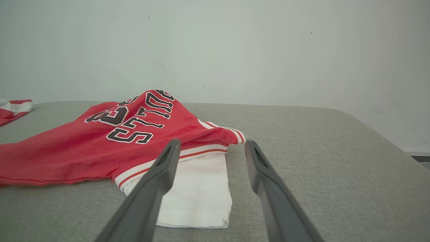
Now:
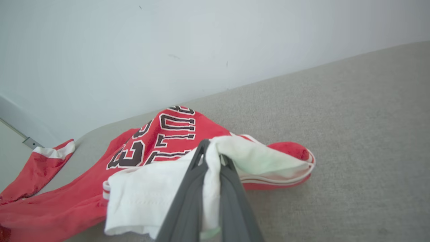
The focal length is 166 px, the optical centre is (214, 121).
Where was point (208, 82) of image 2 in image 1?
[182, 96]
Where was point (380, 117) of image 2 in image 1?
[295, 133]
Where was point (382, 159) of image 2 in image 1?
[292, 150]
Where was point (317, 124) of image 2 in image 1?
[259, 129]
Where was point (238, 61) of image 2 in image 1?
[212, 87]
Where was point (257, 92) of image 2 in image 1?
[224, 107]
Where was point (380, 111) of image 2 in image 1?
[295, 130]
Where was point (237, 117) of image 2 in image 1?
[208, 117]
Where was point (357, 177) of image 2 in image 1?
[276, 155]
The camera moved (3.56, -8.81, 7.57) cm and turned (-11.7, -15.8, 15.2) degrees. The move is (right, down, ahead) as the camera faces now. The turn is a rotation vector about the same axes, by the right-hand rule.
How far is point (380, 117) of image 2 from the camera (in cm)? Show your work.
Same point in image 1: (295, 133)
Lens distortion: too large to triangulate
Estimated depth ≈ 19.2 cm
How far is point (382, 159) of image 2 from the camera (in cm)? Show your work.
Same point in image 1: (292, 150)
Lens distortion: too large to triangulate
Estimated depth ≈ 15.8 cm
